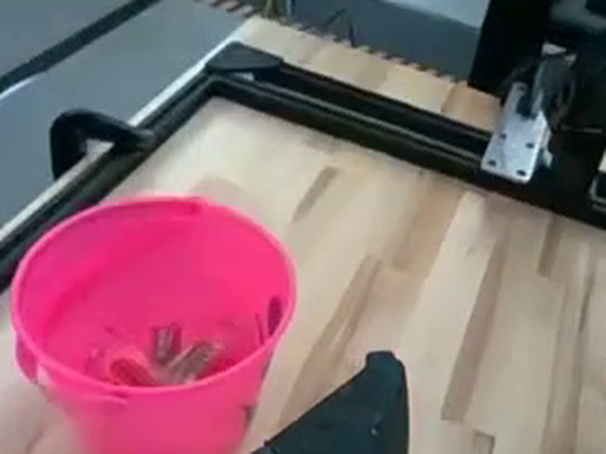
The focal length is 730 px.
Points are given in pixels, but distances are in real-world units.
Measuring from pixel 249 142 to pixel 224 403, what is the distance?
364mm

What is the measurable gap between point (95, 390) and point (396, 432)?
29.9 cm

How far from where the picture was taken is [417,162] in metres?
0.72

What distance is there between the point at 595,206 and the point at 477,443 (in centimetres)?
30.4

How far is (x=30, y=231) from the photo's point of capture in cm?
58.4

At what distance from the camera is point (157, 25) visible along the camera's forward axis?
2633mm

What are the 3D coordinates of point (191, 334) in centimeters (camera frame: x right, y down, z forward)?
(-7.3, 7.4, 51.8)

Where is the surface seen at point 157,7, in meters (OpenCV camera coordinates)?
(-0.492, -0.770, 2.731)

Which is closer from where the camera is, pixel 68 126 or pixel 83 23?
pixel 68 126

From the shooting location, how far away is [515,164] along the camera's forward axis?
0.70 meters

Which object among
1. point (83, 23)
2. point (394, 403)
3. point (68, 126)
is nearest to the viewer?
point (394, 403)

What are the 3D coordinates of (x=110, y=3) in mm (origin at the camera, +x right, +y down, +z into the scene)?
(-643, -771, 2711)

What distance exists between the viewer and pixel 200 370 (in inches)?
19.57

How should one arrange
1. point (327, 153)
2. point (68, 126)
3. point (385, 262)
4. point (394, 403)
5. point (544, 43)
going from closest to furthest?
point (394, 403) → point (385, 262) → point (68, 126) → point (327, 153) → point (544, 43)

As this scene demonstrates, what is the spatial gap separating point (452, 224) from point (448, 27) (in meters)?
2.40

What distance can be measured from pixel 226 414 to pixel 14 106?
1973 millimetres

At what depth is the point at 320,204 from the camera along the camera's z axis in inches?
25.97

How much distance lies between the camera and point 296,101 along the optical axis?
75.5 centimetres

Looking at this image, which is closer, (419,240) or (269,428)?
(269,428)

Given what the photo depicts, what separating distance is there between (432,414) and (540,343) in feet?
0.39

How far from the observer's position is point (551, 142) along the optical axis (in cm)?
67.9

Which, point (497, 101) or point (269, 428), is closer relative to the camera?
point (269, 428)

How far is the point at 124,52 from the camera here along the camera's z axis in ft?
8.13
